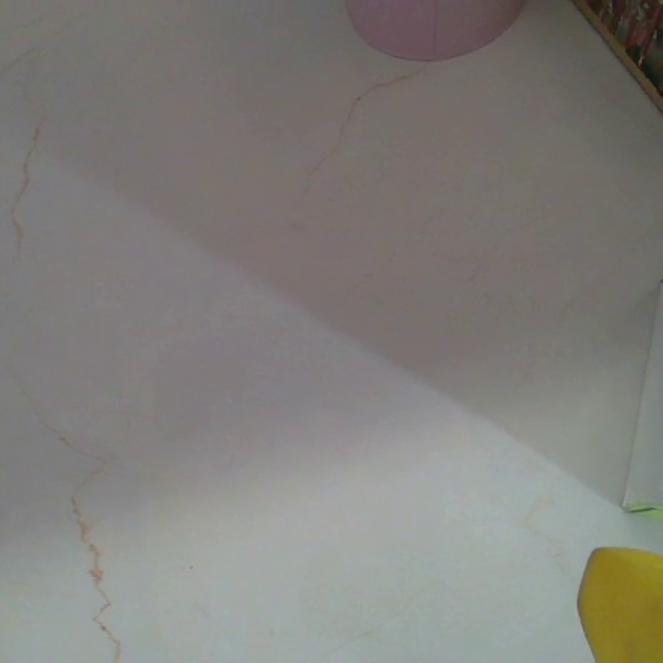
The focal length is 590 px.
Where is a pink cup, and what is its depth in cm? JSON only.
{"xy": [407, 29], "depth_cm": 32.2}
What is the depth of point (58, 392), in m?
0.325
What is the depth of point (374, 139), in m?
0.329
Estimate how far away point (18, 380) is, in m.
0.333
